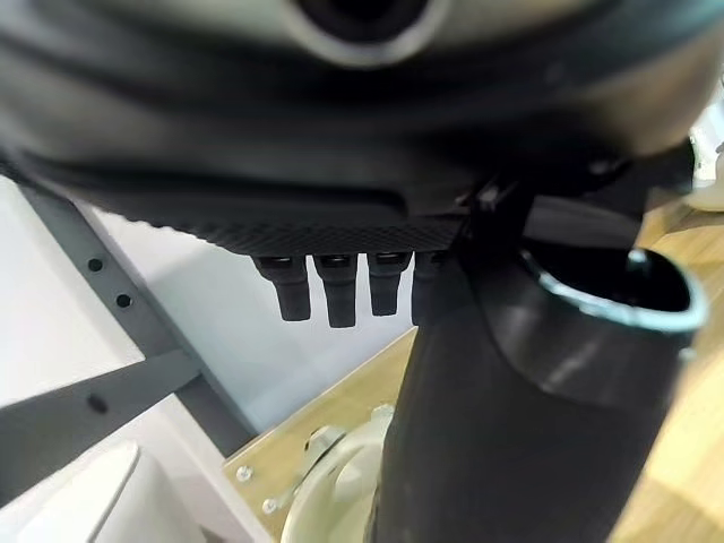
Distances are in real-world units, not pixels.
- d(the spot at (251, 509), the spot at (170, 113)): 10.2 inches
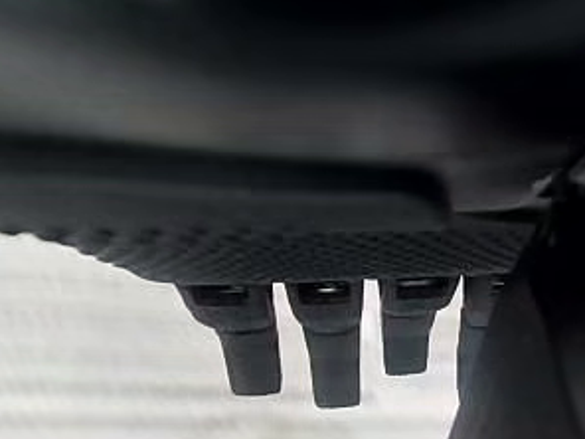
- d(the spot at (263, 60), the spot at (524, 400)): 1.6 inches
